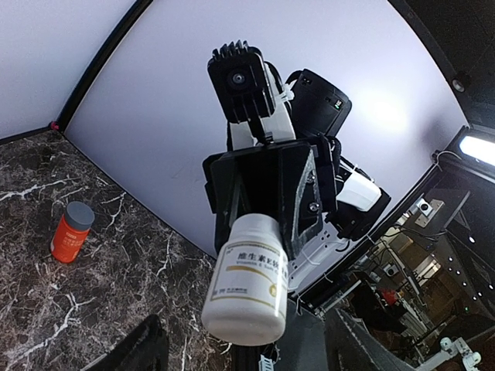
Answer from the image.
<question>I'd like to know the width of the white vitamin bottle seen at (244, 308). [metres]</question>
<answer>0.031 m</answer>
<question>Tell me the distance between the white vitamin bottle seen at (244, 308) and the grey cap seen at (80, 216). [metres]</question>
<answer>0.380 m</answer>
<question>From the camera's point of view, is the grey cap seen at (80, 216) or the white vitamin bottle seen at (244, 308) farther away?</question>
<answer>the grey cap</answer>
